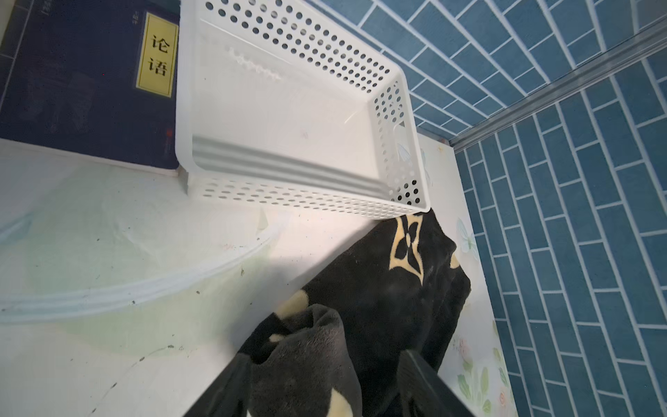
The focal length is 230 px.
Q: which is farther from the gripper fingertips, the white perforated basket at (288, 170) or the loose roll at (307, 361)?
A: white perforated basket
Q: Reply with right or left: which side of the loose roll at (307, 361) is the dark blue book at (71, 89) on in the image?
A: left
Q: Which way in the image, up or down, should the robot move the dark blue book at (71, 89) to put it at the loose roll at (307, 361)?
A: down
